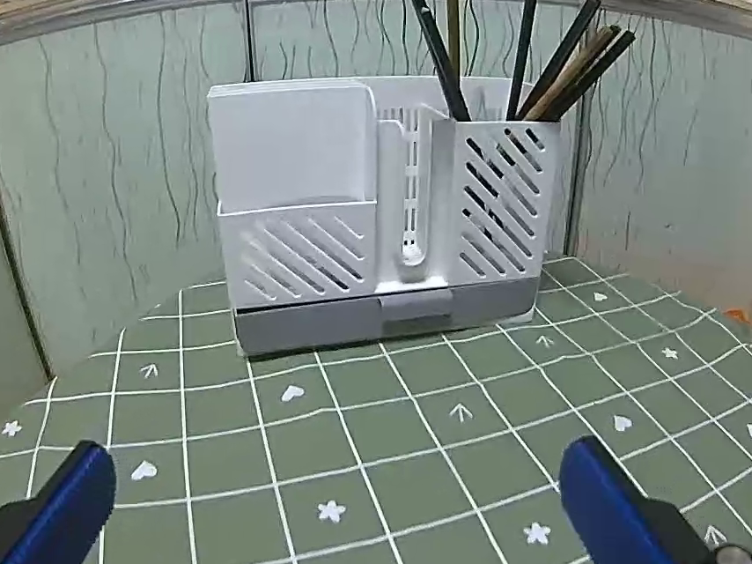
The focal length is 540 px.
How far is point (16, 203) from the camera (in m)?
0.761
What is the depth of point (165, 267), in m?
0.812
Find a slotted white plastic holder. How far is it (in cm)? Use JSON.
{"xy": [366, 213], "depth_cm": 35.4}
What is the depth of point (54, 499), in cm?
8.3
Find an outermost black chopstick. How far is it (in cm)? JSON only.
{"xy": [420, 3], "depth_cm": 27.4}
